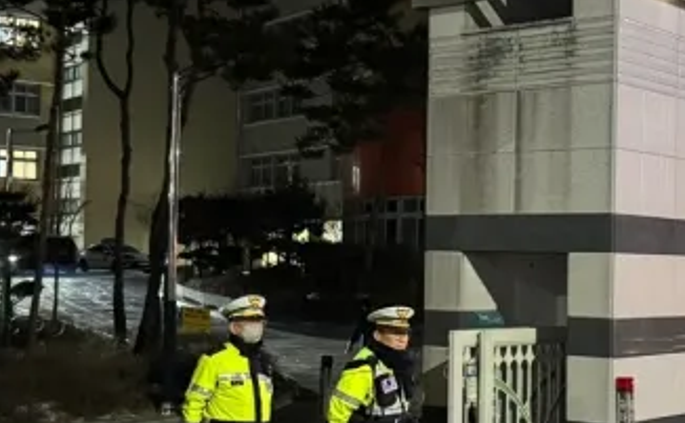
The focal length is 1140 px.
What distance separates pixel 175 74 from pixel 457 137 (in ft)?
37.4

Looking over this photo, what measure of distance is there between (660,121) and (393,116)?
97.2ft

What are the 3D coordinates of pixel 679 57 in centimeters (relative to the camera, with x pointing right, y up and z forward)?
(295, 134, 998)

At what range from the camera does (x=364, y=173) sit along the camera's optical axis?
43685mm

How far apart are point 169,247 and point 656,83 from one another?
10.5 metres

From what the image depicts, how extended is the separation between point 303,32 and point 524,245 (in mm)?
21422

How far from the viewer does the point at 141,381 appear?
735 inches

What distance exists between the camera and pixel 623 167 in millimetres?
9308

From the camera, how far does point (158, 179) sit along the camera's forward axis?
59.8 meters

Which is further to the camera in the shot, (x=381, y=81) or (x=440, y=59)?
(x=381, y=81)

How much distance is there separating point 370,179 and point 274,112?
1289cm

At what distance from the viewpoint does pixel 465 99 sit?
33.7 ft

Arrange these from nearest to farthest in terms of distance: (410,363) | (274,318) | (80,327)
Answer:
(410,363) < (80,327) < (274,318)

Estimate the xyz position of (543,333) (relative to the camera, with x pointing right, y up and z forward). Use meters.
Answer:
(1.79, -1.09, 10.06)

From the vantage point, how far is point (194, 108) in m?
57.6

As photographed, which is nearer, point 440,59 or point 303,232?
point 440,59

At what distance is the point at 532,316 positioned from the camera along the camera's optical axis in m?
10.5

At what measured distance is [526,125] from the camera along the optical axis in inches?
388

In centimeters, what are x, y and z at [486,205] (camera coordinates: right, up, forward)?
(128, 5, 1007)

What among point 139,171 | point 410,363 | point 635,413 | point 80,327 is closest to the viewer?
point 410,363

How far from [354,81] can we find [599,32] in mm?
21886

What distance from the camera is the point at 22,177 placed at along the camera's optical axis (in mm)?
51922
